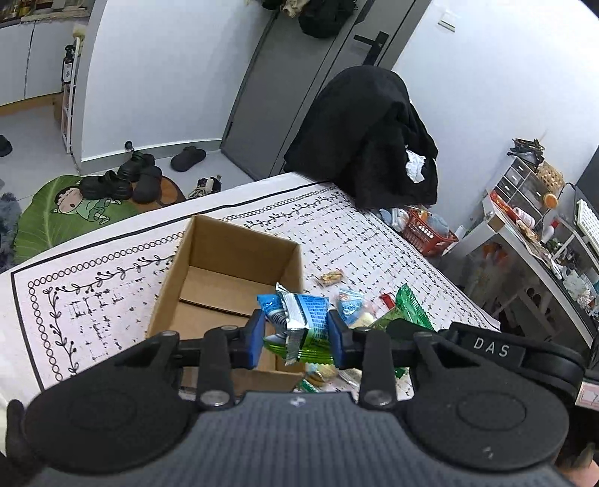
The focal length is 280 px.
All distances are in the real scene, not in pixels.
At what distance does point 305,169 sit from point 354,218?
0.191 m

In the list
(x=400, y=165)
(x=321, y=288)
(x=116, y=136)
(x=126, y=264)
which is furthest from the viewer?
(x=116, y=136)

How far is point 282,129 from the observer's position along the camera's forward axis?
1361 mm

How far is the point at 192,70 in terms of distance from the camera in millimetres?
1102

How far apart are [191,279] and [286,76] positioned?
127.6cm

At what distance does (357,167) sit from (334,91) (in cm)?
25.8

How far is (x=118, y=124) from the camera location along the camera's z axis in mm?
1006

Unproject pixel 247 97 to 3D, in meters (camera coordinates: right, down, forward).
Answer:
(-0.283, -0.881, 1.423)

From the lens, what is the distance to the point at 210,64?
1.149m

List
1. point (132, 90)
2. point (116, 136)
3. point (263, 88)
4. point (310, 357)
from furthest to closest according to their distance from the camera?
point (263, 88)
point (116, 136)
point (132, 90)
point (310, 357)

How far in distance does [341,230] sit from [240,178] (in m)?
1.042

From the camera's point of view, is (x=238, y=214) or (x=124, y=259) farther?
(x=238, y=214)

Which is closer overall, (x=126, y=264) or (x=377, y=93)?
(x=126, y=264)

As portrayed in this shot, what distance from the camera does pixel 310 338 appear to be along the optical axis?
0.143m

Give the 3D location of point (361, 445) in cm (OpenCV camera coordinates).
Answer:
(1.3, 3.9, 4.5)

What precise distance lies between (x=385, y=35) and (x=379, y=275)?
104.8 centimetres

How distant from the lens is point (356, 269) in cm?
54.1

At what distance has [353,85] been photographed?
2.131ft

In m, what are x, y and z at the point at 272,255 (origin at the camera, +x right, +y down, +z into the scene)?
(-0.033, 0.007, 0.386)

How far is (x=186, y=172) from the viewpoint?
1.351 meters

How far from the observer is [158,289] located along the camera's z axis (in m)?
0.351

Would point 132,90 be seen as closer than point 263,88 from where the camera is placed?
Yes

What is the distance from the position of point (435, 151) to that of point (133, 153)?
1309mm
